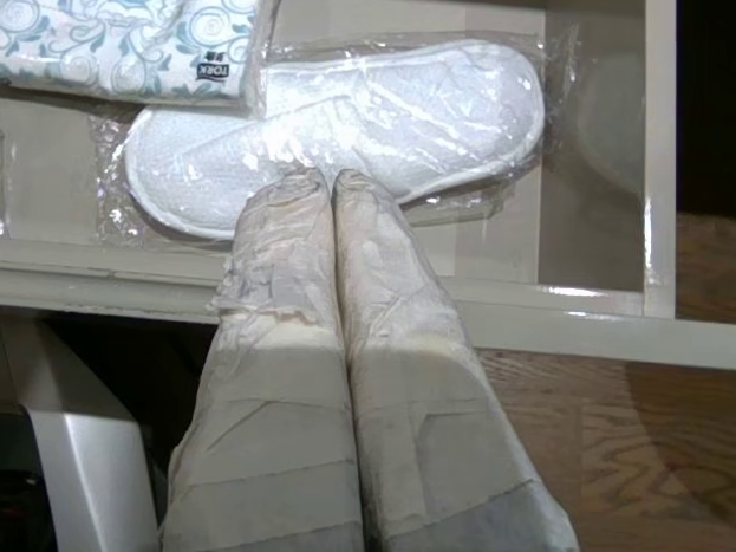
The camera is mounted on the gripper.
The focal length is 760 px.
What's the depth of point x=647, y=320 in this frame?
29.1 centimetres.

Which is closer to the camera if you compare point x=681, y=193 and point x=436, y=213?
Point x=436, y=213.

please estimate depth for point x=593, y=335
29.0 centimetres.

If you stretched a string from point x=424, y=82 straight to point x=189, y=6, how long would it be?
15.9 centimetres.

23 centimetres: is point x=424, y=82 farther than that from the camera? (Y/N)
Y.

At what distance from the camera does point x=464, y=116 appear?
49.9 centimetres.

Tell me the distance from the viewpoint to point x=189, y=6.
47.2 centimetres.

